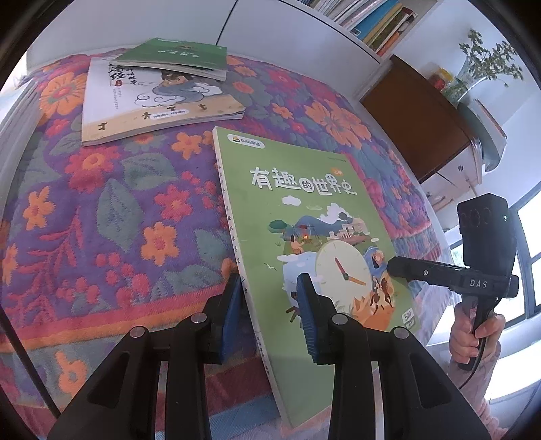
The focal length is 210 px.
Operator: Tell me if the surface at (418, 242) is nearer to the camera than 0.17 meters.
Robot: No.
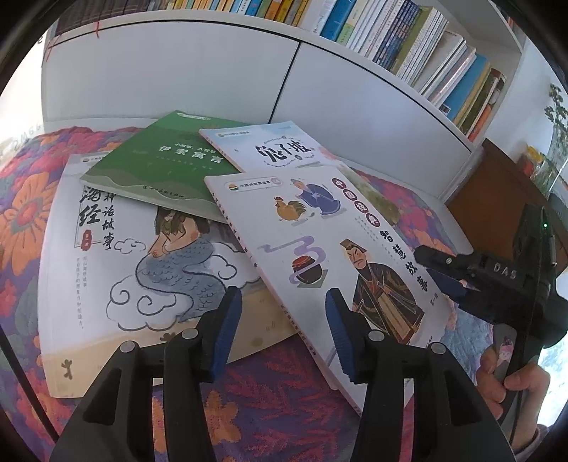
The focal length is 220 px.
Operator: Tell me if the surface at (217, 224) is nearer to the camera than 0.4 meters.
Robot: Yes.
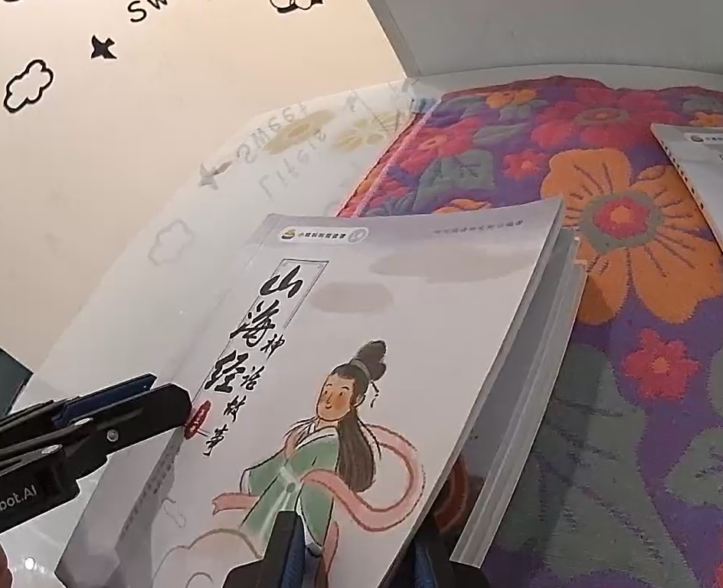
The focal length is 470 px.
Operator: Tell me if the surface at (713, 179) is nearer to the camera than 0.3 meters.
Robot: Yes.
